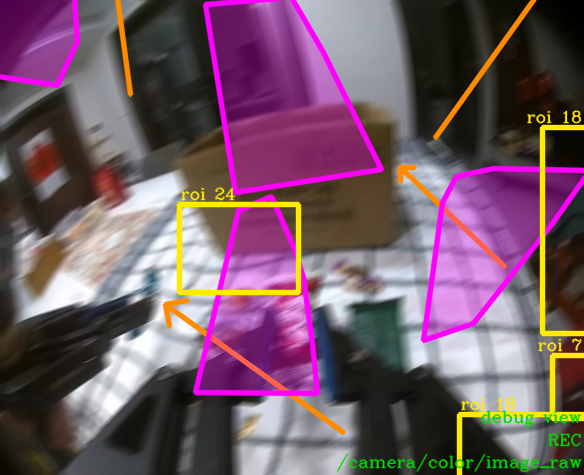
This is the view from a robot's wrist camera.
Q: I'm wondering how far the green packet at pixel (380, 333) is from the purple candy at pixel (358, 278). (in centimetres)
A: 6.3 cm
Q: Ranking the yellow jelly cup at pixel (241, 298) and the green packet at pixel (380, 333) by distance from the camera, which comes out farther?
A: the yellow jelly cup
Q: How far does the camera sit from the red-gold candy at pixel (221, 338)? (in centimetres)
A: 19.4 cm
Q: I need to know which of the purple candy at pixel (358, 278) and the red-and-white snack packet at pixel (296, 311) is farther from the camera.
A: the purple candy
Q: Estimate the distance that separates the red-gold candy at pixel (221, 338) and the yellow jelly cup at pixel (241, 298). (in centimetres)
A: 5.2 cm
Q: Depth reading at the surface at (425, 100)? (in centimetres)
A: 230.4 cm
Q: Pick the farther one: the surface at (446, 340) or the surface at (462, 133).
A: the surface at (462, 133)
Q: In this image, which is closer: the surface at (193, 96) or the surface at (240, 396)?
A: the surface at (240, 396)
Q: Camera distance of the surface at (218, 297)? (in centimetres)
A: 25.7 cm
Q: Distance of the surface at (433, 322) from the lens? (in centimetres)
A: 17.5 cm
